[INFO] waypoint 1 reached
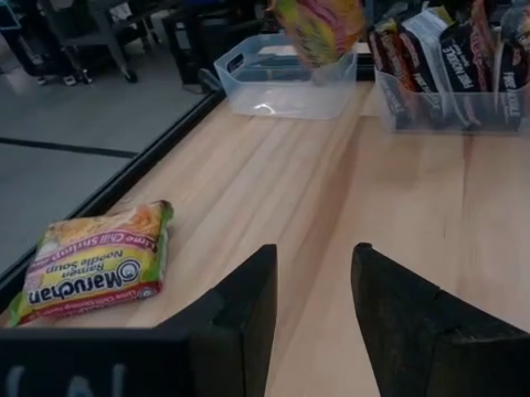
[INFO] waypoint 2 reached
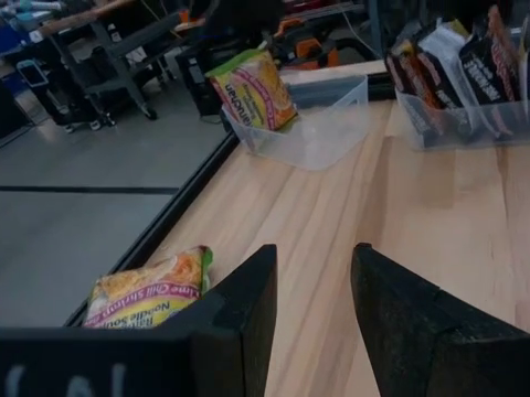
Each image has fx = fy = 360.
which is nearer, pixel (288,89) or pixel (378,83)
pixel (378,83)
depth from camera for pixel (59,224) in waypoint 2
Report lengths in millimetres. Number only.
2442
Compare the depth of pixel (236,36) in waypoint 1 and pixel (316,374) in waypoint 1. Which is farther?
pixel (236,36) in waypoint 1
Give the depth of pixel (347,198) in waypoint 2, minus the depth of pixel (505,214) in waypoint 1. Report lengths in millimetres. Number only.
103
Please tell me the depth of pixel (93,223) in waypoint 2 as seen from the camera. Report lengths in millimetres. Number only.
2308
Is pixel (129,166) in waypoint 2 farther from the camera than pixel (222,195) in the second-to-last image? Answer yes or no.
Yes
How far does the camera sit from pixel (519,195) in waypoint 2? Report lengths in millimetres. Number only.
337
